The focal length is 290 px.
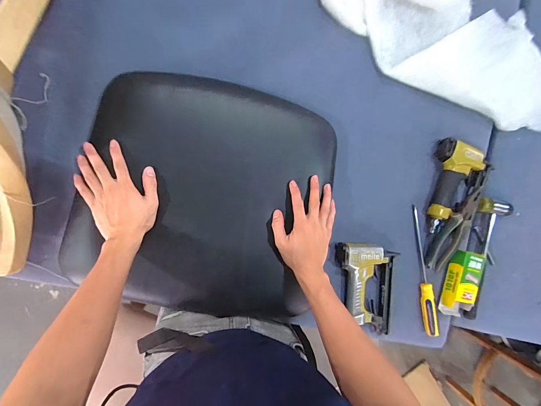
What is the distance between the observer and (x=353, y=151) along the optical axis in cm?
62.0

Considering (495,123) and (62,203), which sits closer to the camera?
(62,203)

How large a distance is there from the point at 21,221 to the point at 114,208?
0.533 ft

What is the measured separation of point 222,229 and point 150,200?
13.2 centimetres

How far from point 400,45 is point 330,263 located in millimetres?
503

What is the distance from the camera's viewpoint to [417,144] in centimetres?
62.7

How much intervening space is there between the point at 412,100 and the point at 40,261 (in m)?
0.800

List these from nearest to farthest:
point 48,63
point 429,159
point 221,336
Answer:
point 221,336, point 48,63, point 429,159

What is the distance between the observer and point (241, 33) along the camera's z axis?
0.607m

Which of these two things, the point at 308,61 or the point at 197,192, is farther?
the point at 308,61

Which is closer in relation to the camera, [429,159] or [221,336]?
[221,336]

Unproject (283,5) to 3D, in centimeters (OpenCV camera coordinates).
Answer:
(2.9, -42.2, 61.2)

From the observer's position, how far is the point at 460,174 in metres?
0.640

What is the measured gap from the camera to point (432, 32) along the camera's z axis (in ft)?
2.115

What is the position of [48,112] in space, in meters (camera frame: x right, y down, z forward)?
(-0.409, -0.166, 0.527)

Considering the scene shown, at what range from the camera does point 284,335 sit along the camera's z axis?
0.562 metres

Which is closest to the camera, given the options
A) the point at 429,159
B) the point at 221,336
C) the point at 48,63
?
the point at 221,336

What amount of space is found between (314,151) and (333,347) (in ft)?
1.120

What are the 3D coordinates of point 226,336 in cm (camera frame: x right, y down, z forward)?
(-7.4, 22.2, 47.4)

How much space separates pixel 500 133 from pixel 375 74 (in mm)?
345

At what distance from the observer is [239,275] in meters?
0.528

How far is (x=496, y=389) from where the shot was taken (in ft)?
5.504

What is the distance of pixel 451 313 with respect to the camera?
66.4cm
